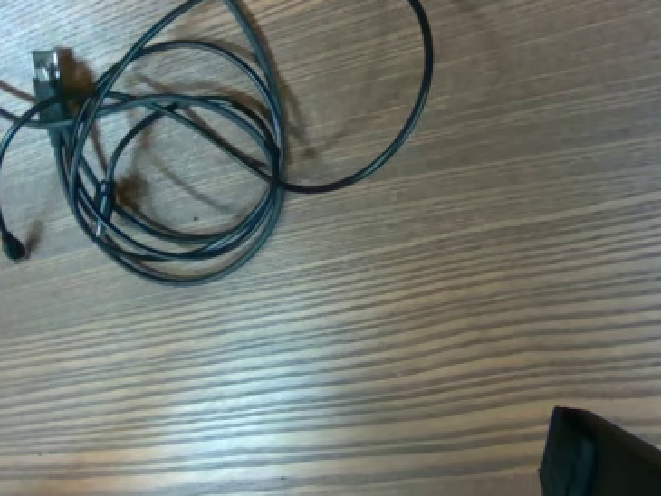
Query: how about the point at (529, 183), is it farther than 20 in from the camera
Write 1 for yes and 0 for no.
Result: 0
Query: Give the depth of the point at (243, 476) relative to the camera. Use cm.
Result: 37.6 cm.
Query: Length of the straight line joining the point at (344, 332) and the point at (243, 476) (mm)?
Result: 132 mm.
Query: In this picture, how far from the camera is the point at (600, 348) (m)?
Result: 0.299 m.
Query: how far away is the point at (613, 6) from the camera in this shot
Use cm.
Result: 23.7 cm.
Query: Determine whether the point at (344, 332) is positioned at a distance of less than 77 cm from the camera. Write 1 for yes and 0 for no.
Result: 1
